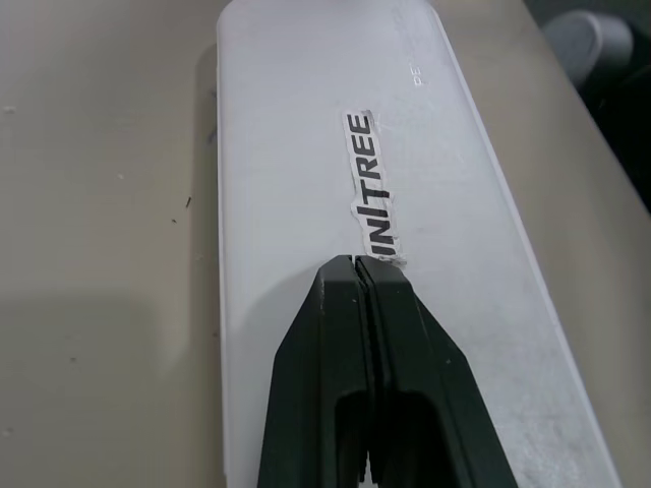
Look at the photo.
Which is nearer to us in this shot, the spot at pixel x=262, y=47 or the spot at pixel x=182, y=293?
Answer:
spot at pixel x=182, y=293
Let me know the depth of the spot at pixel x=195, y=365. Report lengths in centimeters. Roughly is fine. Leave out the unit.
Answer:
10
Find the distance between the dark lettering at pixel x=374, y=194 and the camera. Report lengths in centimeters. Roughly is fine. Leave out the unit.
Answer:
11
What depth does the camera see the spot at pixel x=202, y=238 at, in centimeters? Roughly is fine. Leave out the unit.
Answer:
12
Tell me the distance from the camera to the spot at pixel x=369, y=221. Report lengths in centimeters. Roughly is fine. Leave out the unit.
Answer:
11
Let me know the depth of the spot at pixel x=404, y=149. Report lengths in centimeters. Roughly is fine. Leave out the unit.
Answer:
12
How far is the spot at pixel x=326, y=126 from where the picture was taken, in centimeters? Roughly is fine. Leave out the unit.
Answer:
12
